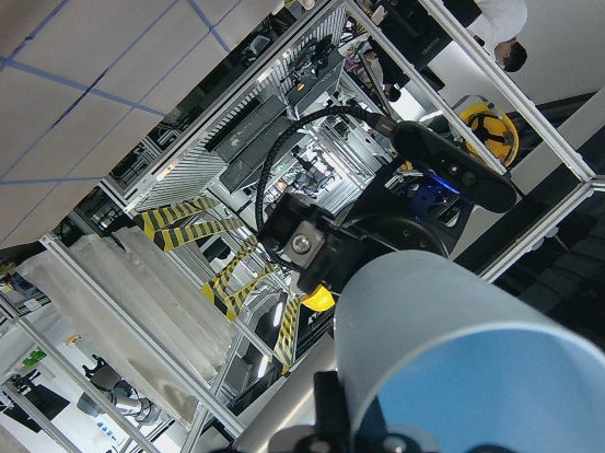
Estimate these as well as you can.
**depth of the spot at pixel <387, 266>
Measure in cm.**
Approximately 18.7 cm

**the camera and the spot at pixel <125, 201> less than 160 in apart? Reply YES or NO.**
YES

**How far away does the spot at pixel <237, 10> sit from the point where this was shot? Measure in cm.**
Approximately 113.5 cm

